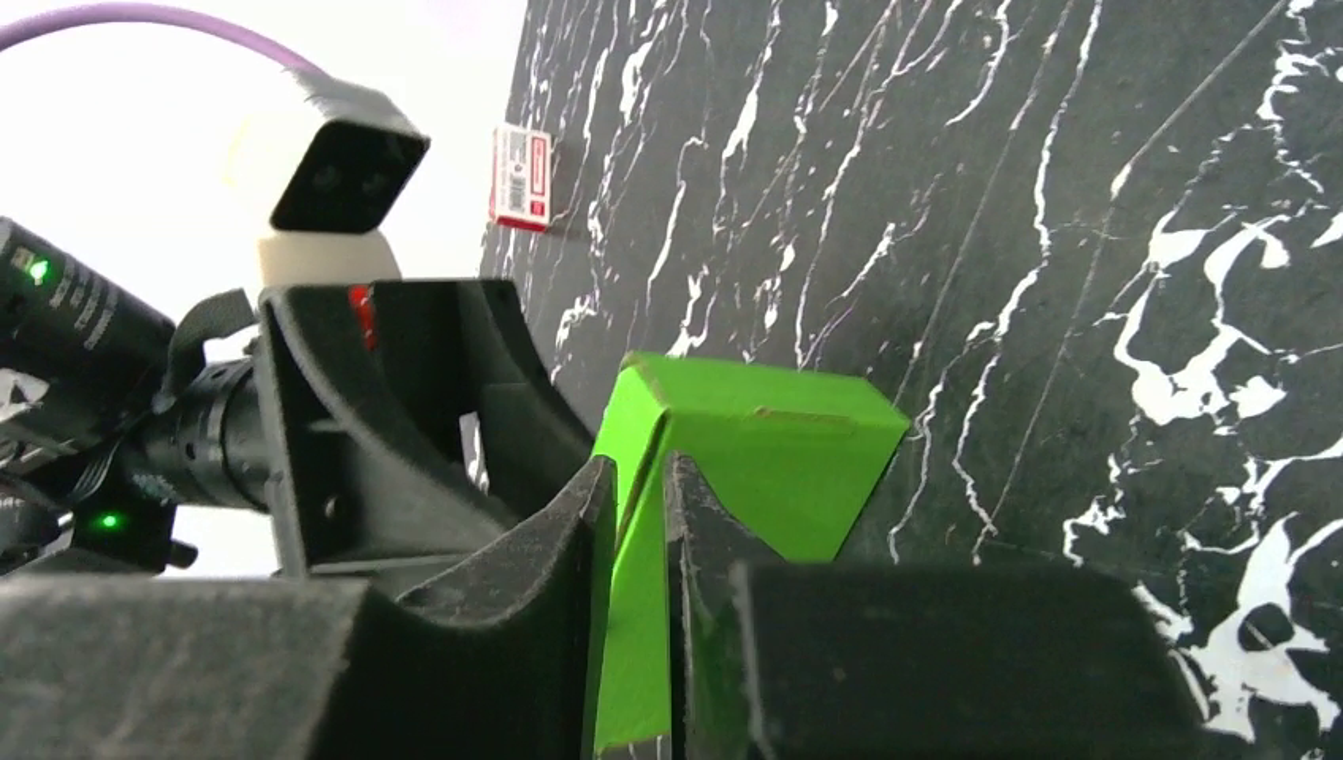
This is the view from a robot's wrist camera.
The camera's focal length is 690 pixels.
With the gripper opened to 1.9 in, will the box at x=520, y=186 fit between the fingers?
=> Yes.
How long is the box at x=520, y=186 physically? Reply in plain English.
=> The actual length of the box at x=520, y=186 is close to 7.2 cm.
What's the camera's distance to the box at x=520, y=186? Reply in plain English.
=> The z-distance from the camera to the box at x=520, y=186 is 46.5 cm.
